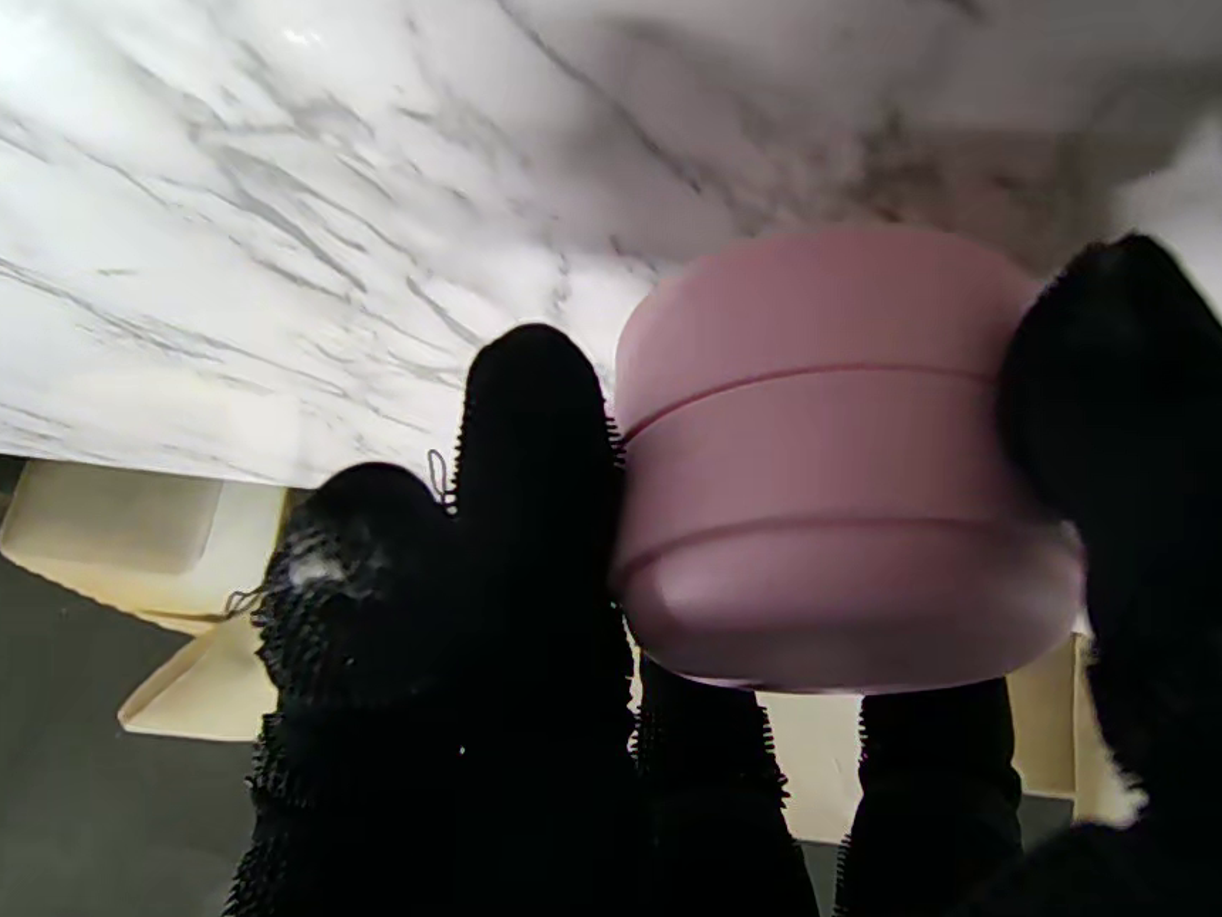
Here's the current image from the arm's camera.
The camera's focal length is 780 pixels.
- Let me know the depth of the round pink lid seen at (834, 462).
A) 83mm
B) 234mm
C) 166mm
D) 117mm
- A
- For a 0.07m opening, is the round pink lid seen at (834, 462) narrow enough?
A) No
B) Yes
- B
